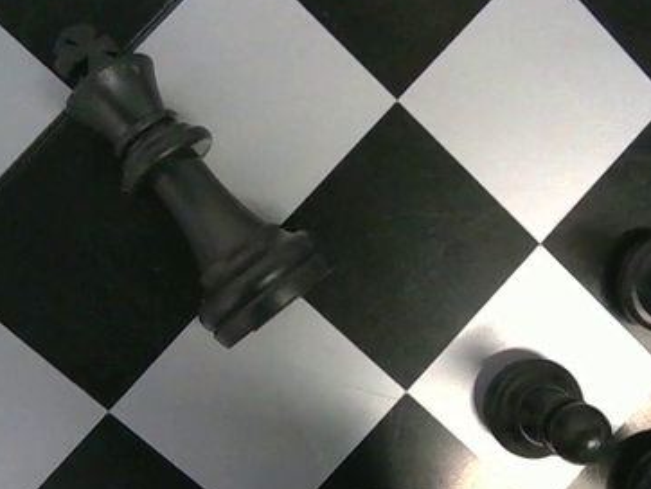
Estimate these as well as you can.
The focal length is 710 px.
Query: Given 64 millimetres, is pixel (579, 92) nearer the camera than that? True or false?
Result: false
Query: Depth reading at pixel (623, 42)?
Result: 110 millimetres
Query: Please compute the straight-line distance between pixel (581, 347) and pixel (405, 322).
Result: 29 millimetres
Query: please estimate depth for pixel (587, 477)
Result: 111 millimetres
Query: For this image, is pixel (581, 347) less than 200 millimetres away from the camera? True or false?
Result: true
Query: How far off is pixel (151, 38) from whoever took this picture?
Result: 105 millimetres
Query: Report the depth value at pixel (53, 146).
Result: 104 millimetres
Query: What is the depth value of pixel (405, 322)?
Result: 108 millimetres
